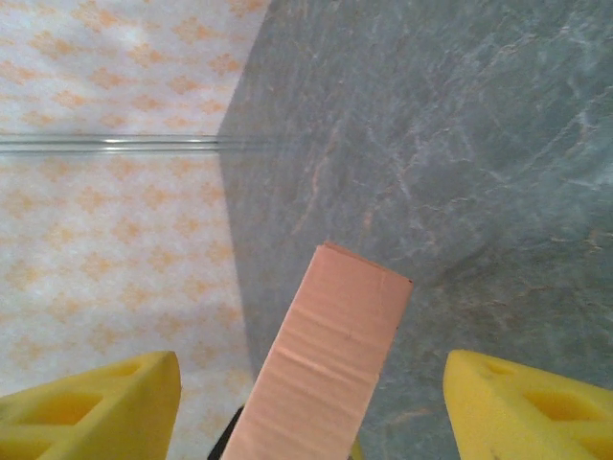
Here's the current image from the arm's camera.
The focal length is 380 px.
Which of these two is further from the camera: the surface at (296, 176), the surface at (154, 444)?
The surface at (296, 176)
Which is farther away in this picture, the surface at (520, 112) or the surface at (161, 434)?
The surface at (520, 112)
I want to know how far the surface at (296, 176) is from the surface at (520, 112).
31.6 cm
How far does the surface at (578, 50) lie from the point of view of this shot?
17.8 cm
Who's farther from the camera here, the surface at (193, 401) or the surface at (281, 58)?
The surface at (193, 401)
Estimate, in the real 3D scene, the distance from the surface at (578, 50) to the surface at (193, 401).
83.5 cm
